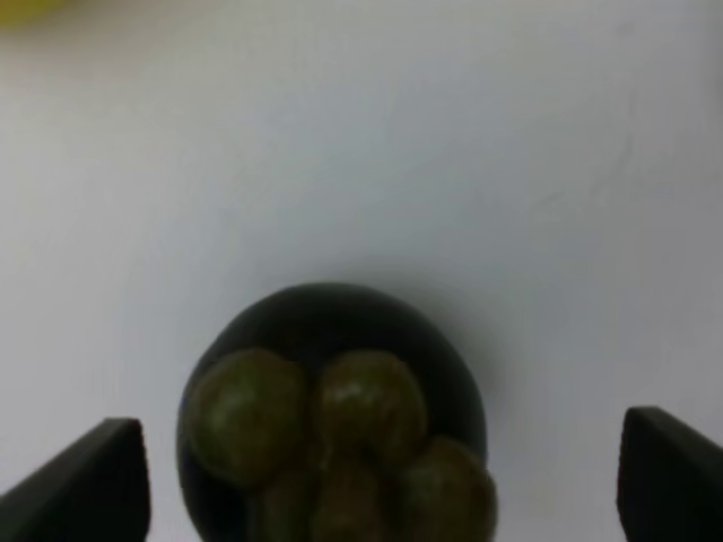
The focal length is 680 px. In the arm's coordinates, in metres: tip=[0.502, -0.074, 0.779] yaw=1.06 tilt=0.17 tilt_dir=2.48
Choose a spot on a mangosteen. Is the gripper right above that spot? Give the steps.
Mangosteen: pixel (333, 419)
Where the gripper would land: (388, 450)
Error right in the image ≈ -0.010 m
Error up in the image ≈ 0.006 m
Image right, in the arm's axes = (cos(yaw), sin(yaw)) = (cos(1.06), sin(1.06)) = (0.489, 0.872)
Image up, in the arm's axes = (-sin(yaw), cos(yaw)) = (-0.872, 0.489)
Move = error right × image right + error up × image up = -0.010 × (0.489, 0.872) + 0.006 × (-0.872, 0.489) = (-0.010, -0.006) m
Target = tip + move = (0.502, -0.074) + (-0.010, -0.006) = (0.492, -0.080) m
Length of the move = √((-0.010)² + (-0.006)²) = 0.012 m
Lined up (within 0.02 m)? 0.012 < 0.02, so yes
